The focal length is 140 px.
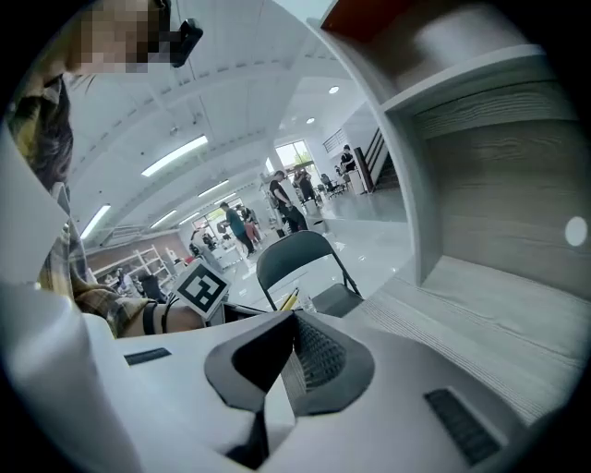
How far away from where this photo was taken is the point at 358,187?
3.786 m

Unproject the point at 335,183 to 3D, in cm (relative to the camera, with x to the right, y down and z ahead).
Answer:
(134.7, -195.7, 442.6)

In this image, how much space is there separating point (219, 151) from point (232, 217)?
1.627 metres

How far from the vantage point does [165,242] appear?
3613 mm

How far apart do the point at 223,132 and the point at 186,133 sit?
2.400 ft

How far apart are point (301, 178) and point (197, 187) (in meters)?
3.130

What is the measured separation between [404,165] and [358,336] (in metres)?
0.239

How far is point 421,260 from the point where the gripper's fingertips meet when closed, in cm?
27.5

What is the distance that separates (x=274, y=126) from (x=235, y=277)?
137.85 inches

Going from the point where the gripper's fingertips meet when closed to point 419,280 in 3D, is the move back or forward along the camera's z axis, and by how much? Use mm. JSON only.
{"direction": "forward", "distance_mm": 123}

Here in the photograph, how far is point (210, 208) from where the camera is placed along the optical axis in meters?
3.927

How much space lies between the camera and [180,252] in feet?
12.879

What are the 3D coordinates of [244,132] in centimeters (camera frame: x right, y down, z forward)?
(-112.9, -237.2, 248.7)

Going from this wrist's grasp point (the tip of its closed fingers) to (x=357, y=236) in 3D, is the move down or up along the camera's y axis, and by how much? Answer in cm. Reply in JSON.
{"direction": "up", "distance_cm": 12.1}

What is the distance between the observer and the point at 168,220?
3611mm

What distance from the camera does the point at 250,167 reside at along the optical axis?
12.243ft

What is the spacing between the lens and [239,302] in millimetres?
2013

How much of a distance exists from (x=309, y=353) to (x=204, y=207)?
4922 millimetres

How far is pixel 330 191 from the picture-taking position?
442.8 centimetres

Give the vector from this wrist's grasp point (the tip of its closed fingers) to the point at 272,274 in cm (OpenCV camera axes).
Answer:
(-11.9, 13.1, 63.4)

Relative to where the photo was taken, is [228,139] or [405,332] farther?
[228,139]

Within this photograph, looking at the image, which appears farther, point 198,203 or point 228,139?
point 198,203

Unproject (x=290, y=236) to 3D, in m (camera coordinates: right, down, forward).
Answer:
(-0.031, -0.028, 0.787)

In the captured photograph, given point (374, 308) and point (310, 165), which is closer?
point (374, 308)

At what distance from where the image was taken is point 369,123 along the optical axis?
9.540 feet

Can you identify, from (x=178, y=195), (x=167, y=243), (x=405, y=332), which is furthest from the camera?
(x=167, y=243)

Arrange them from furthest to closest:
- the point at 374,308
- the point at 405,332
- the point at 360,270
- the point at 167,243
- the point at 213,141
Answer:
1. the point at 167,243
2. the point at 213,141
3. the point at 360,270
4. the point at 374,308
5. the point at 405,332
